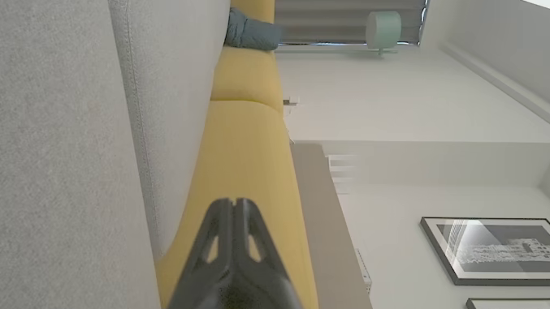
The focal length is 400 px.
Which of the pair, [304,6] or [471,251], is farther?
[304,6]

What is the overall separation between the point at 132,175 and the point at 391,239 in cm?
169.2

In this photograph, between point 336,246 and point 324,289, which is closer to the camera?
point 324,289

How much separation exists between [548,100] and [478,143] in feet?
2.860

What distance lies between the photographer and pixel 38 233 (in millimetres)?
218

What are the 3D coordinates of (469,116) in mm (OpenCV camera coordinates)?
(1163, -227, 2534)

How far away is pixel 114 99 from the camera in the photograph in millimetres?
377

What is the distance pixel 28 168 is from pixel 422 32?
4189 mm

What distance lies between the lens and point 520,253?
1843mm

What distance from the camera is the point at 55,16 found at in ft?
0.818

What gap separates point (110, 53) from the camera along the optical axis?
0.372 metres

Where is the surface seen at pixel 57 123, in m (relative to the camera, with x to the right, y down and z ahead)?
(-0.142, -0.021, 0.246)

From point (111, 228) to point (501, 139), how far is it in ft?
7.730

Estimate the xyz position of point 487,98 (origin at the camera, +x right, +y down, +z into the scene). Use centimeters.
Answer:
(141.6, -37.2, 282.6)

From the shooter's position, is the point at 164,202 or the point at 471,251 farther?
the point at 471,251

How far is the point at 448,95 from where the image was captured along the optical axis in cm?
283.2

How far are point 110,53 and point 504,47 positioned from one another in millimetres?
3436

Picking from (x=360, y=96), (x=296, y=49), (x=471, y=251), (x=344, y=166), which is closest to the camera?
(x=471, y=251)

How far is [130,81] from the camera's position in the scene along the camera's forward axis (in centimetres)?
58.4

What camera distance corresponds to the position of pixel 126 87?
1.939 feet

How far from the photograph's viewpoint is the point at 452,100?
2750 mm

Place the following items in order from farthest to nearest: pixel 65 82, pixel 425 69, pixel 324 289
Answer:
pixel 425 69
pixel 324 289
pixel 65 82

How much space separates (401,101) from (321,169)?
108.0 centimetres
